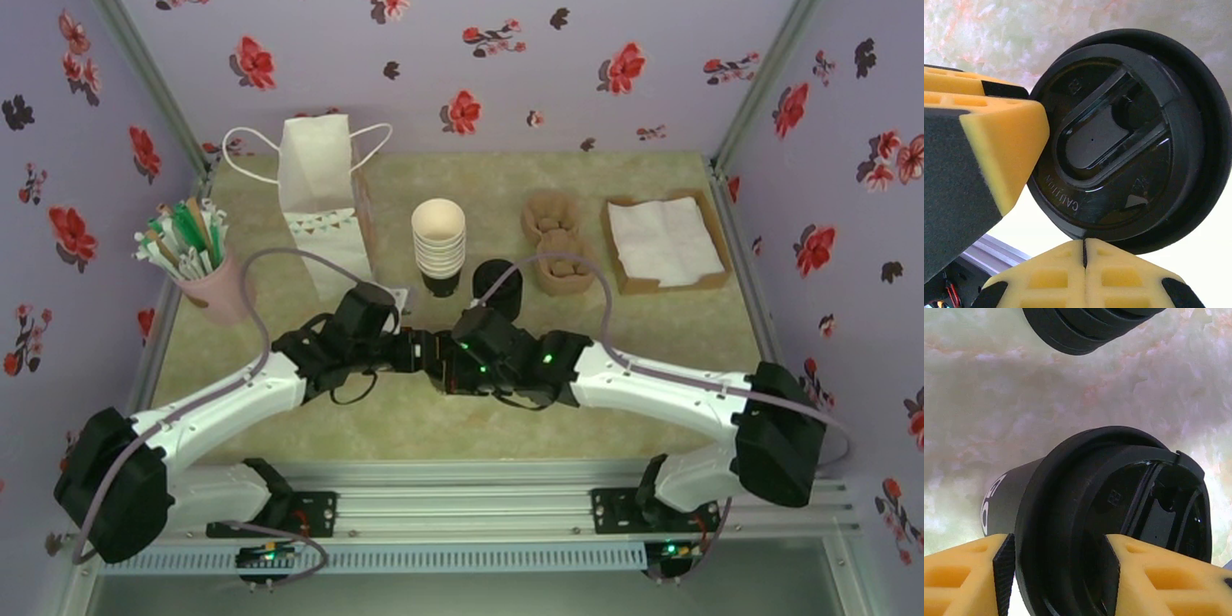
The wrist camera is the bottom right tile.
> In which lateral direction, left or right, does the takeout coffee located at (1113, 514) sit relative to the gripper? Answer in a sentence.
Pretty sure it's right.
